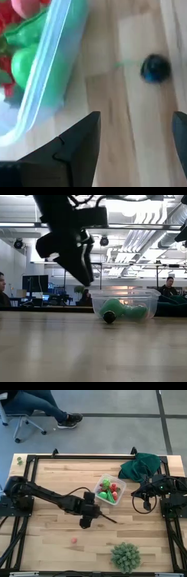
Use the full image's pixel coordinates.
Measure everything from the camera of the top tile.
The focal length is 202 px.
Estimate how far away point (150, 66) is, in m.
0.169
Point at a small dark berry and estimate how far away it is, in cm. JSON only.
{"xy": [156, 68], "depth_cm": 16.8}
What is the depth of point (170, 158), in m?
0.172
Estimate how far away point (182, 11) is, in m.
0.172
